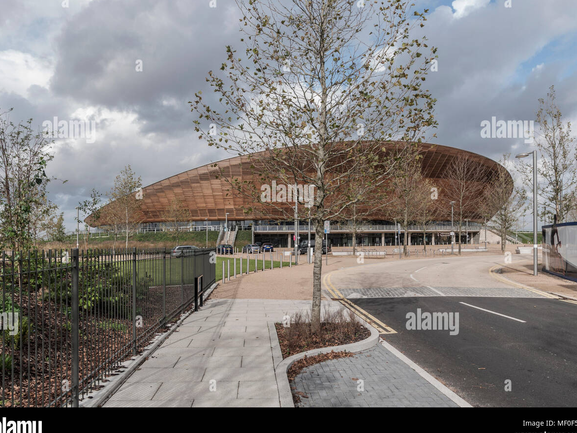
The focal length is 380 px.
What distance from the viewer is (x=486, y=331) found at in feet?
30.7

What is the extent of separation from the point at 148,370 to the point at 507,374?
5.94 metres

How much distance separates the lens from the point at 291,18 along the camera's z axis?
838 centimetres

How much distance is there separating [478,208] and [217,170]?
65.7m

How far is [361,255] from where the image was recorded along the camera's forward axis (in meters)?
41.6

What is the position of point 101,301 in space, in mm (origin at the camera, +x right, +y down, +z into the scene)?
(-3402, 1550, 6869)

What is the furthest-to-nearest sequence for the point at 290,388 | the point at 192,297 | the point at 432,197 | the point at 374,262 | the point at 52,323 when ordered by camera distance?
the point at 432,197, the point at 374,262, the point at 192,297, the point at 52,323, the point at 290,388

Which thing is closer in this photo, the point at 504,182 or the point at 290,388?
the point at 290,388

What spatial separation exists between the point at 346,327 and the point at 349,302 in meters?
5.48

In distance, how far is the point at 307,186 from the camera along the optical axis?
9362 mm

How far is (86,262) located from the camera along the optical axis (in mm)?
5353

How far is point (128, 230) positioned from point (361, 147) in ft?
154

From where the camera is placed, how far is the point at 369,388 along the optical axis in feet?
18.4

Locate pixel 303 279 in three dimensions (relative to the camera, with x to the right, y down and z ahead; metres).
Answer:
(0.84, 3.59, 21.48)

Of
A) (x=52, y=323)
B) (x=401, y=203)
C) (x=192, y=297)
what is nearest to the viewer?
(x=52, y=323)

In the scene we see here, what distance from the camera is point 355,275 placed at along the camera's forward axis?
2291 centimetres

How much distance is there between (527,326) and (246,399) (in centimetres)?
836

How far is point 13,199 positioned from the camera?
11.9 metres

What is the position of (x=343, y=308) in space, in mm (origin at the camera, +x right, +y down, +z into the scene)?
(1543, 2583, 10609)

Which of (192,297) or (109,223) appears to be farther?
(109,223)

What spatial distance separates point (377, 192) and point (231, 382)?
18.7 feet

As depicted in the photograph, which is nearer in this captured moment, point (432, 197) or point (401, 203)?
point (401, 203)

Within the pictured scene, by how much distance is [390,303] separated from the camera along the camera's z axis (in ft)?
44.7
